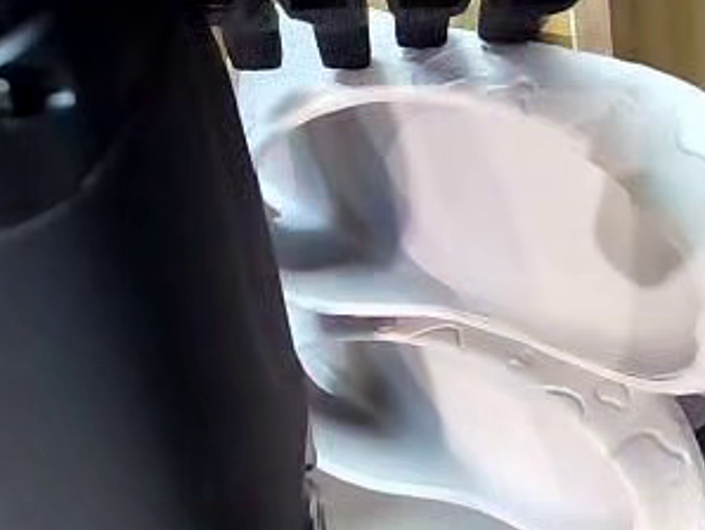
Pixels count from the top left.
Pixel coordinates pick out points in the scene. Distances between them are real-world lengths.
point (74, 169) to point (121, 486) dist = 2.9 centimetres.
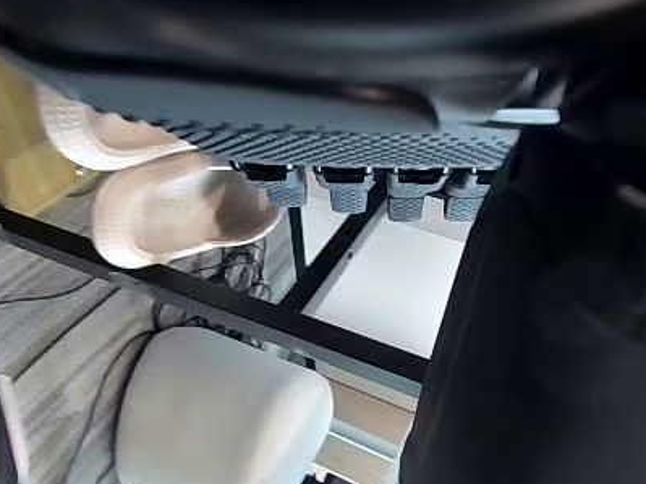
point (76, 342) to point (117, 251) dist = 72.4 centimetres.
